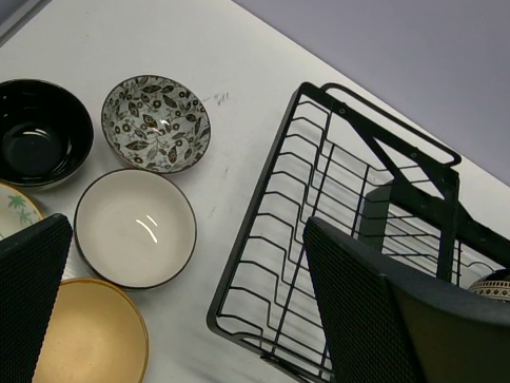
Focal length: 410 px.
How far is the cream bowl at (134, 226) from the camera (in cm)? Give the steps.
Real size ≈ 11.9 cm
Edges: (135, 170), (135, 288)
Apparent size = 288 − 170 = 118 px
Depth = focal length × real size / apparent size = 410 × 11.9 / 118 = 41.3 cm
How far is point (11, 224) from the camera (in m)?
0.38
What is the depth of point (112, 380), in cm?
35.1
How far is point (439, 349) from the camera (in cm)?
6.4
